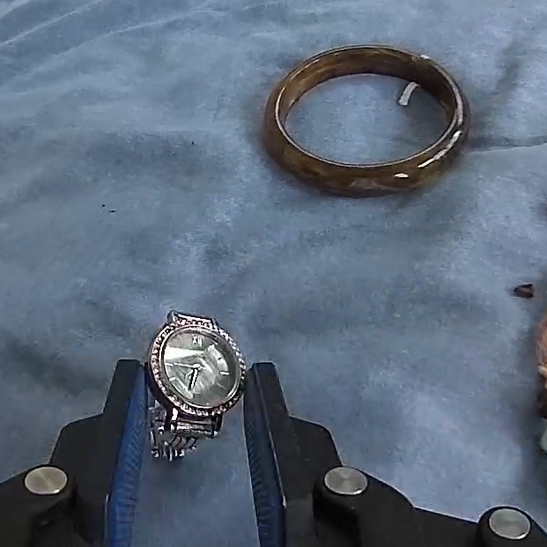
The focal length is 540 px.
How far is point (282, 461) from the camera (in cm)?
8.2
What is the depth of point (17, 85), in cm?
28.4
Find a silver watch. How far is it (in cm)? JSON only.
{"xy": [196, 373], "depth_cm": 11.5}
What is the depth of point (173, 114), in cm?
22.3
